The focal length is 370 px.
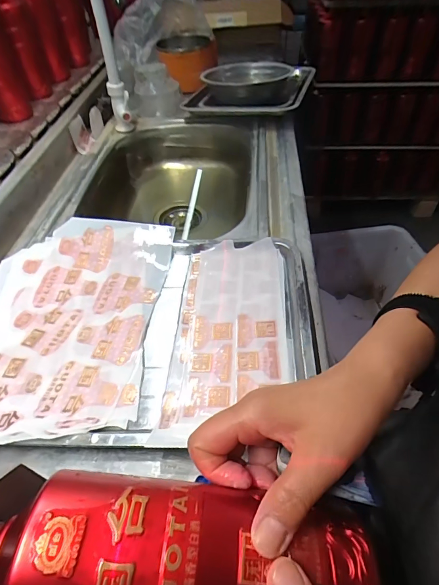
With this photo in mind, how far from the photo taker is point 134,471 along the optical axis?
0.32 m

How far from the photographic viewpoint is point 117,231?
0.53m

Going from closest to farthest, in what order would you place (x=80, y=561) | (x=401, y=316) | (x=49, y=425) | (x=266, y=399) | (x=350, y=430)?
(x=80, y=561), (x=350, y=430), (x=266, y=399), (x=401, y=316), (x=49, y=425)

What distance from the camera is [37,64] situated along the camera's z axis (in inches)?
37.15

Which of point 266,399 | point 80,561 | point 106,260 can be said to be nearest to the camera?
point 80,561

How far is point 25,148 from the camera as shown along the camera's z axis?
2.462 ft

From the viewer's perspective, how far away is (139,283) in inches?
19.29

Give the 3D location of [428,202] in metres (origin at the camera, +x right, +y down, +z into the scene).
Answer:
(1.020, -0.434, 1.769)

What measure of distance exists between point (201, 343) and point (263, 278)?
0.13m

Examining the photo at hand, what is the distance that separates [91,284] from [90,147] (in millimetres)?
546

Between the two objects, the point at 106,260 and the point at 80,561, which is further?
the point at 106,260

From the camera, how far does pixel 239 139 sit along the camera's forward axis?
2.783 feet

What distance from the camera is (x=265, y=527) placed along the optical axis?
0.18m

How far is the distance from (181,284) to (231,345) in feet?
0.41

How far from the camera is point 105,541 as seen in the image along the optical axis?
17.1cm

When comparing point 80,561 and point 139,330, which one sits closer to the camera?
point 80,561

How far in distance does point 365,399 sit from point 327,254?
1123 millimetres

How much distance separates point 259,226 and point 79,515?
446mm

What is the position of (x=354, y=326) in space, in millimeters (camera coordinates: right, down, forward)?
(466, 118, 1251)

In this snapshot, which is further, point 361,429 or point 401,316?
point 401,316

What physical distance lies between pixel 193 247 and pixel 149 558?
1.303 ft

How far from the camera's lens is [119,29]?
96.3cm

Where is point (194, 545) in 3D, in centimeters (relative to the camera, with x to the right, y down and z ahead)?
(-1.2, 12.3, 17.5)
